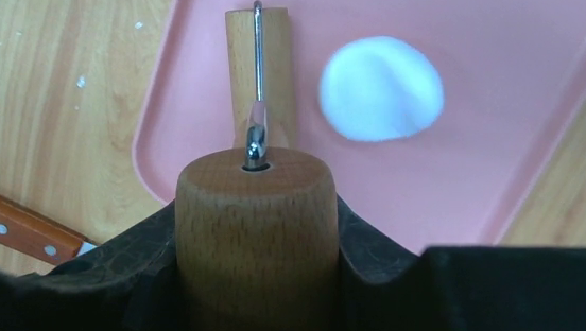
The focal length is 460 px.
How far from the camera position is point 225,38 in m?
0.239

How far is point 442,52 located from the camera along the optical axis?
0.244m

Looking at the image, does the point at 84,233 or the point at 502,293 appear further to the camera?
the point at 84,233

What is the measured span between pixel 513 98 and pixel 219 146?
0.169 meters

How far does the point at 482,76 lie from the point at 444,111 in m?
0.028

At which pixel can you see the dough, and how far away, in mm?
[381, 88], 239 mm

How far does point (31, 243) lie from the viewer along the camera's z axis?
10.71 inches

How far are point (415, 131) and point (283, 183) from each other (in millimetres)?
184

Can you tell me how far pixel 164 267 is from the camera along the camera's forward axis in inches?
3.11

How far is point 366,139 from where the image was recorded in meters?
0.257

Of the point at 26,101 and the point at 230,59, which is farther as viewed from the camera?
the point at 26,101

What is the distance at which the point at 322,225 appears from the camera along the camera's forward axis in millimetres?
85

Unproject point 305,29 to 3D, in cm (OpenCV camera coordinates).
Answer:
(0.7, -7.3, 23.8)

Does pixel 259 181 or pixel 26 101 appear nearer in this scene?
pixel 259 181

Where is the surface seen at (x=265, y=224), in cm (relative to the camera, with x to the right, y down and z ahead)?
(-0.5, 1.0, 7.9)

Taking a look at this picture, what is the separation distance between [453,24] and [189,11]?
0.141 meters

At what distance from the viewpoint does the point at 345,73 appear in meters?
0.236

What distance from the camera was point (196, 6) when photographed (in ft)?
0.762
